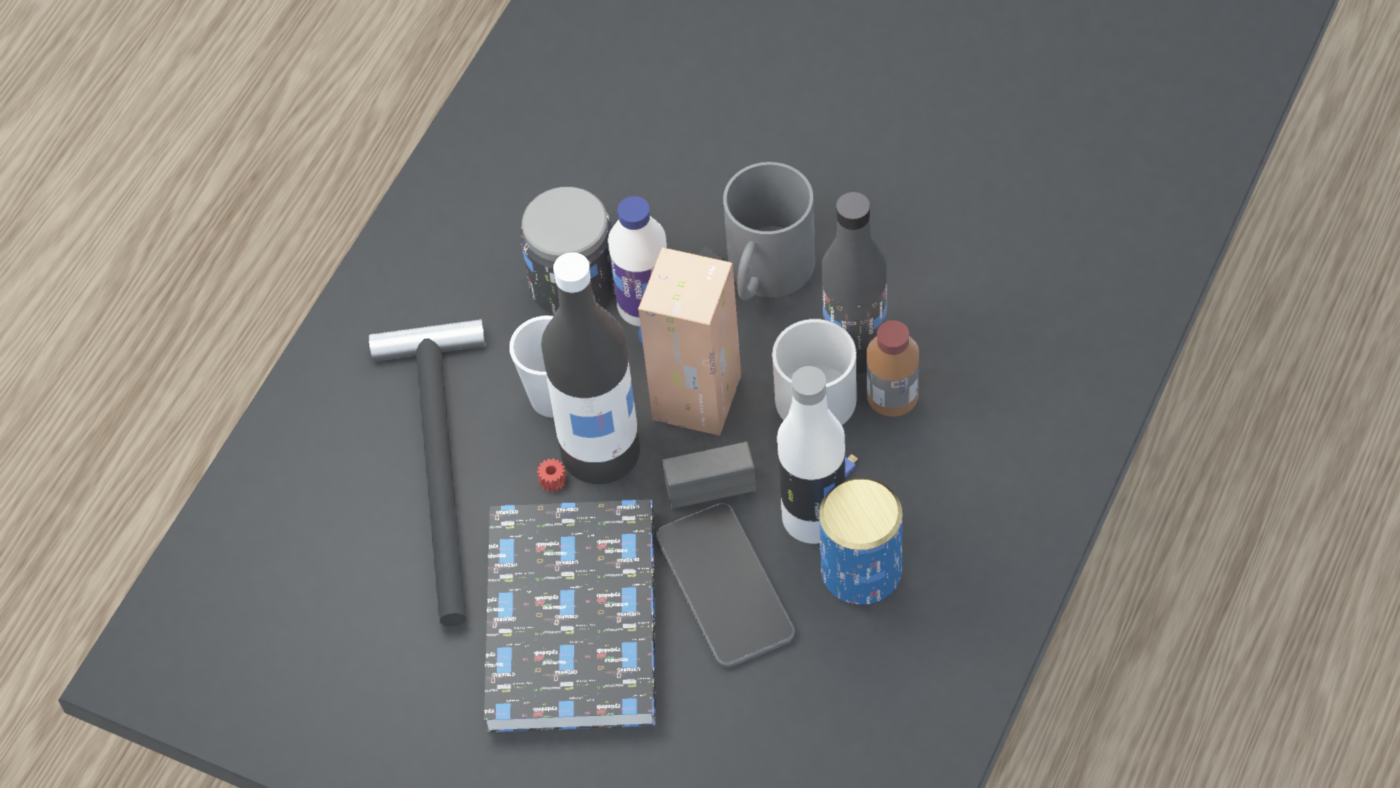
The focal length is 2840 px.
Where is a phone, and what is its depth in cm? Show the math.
Pixel: (725, 585)
Endpoints: (688, 603), (762, 566)
Apparent size = sqrt((762 - 688)**2 + (603 - 566)**2) = 83 px
Real size ~ 7.6 cm
Distance from the camera = focal length * real size / apparent size = 2840 * 7.6 / 83 = 260.0 cm
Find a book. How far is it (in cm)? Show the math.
Pixel: (570, 616)
Endpoints: (487, 616), (654, 615)
Apparent size = sqrt((654 - 487)**2 + (616 - 615)**2) = 167 px
Real size ~ 15.3 cm
Distance from the camera = focal length * real size / apparent size = 2840 * 15.3 / 167 = 260.2 cm
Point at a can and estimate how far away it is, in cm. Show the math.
Pixel: (861, 541)
Endpoints: (820, 541), (901, 541)
Apparent size = 901 - 820 = 81 px
Real size ~ 7.2 cm
Distance from the camera = focal length * real size / apparent size = 2840 * 7.2 / 81 = 252.4 cm
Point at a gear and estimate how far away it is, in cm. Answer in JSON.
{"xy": [551, 475], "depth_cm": 267.2}
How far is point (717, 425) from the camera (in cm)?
269.3
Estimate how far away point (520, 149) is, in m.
2.910
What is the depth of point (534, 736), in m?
2.546
